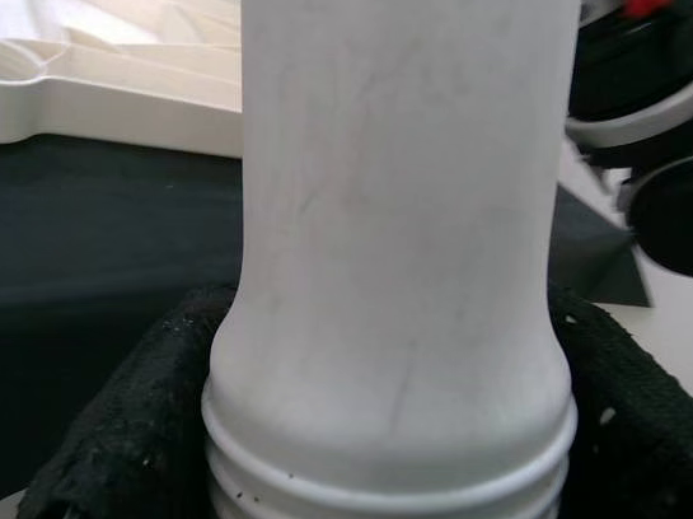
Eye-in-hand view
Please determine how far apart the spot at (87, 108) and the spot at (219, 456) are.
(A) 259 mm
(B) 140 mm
(A) 259 mm
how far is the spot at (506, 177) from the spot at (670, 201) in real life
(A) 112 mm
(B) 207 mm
(B) 207 mm
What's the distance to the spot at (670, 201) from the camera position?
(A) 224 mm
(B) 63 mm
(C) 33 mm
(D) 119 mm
(A) 224 mm
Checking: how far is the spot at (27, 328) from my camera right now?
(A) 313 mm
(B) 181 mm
(B) 181 mm
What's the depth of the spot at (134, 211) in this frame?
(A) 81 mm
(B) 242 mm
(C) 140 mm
(B) 242 mm
